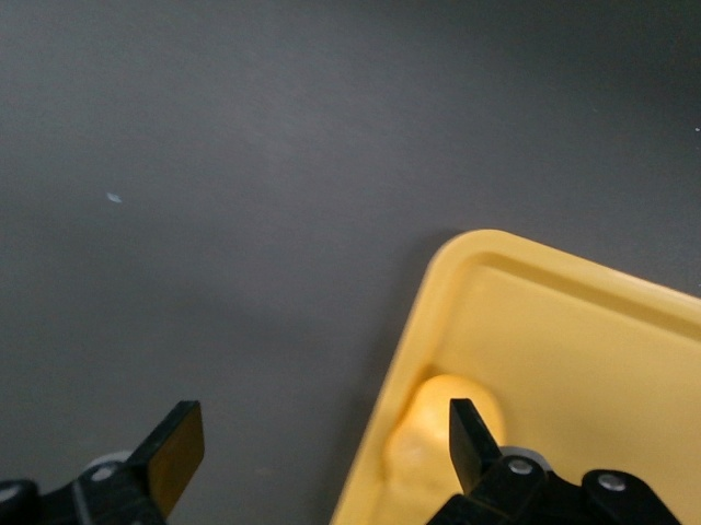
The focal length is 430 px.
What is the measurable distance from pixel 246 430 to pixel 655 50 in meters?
0.385

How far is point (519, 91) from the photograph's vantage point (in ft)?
0.917

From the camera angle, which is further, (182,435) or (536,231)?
(536,231)

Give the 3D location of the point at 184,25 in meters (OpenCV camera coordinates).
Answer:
(-0.126, -0.180, 0.313)

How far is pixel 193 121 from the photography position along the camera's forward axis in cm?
31.7

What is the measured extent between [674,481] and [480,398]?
0.145m

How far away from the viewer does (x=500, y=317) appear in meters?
0.289

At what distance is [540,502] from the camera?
9.6cm

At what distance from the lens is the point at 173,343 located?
334mm

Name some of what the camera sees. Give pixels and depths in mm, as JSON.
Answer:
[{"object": "potato", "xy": [438, 434], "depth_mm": 259}, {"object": "tray", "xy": [592, 361], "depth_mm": 281}]

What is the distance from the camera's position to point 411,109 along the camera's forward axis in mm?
291

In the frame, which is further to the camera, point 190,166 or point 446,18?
point 190,166

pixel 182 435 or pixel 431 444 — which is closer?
pixel 182 435

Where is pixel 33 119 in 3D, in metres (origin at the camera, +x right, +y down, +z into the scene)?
(-0.258, -0.119, 0.339)

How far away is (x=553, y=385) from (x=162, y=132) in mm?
338

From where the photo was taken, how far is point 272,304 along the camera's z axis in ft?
1.045

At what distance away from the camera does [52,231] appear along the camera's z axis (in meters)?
0.344

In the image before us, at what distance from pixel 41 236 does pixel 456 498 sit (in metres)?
0.387
